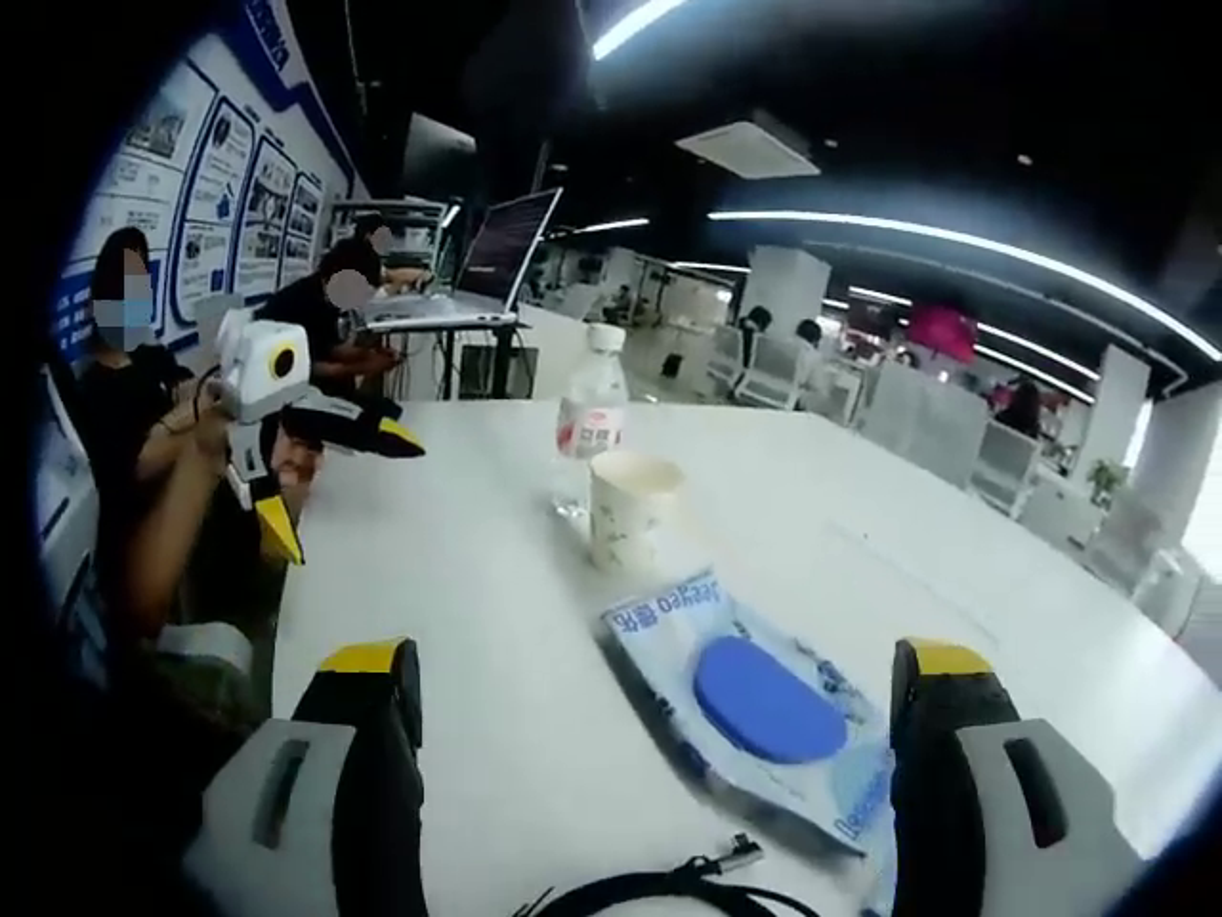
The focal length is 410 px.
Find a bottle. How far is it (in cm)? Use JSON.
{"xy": [596, 396], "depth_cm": 33.1}
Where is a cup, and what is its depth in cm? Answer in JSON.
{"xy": [634, 488], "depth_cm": 28.6}
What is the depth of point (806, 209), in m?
3.630
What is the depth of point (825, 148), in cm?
232.9
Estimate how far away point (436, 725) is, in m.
0.160
